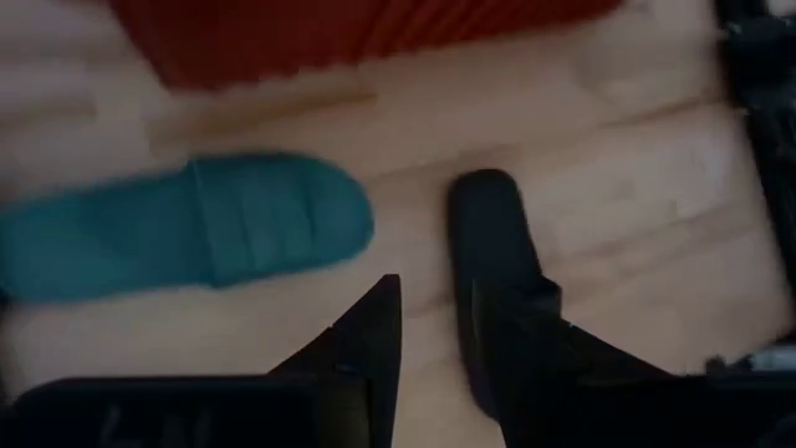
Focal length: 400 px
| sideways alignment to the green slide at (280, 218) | 10.0 cm to the left |
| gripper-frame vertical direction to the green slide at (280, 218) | down |
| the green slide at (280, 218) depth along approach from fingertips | 18.8 cm |
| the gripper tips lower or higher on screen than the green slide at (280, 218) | lower |
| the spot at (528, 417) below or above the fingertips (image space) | below |
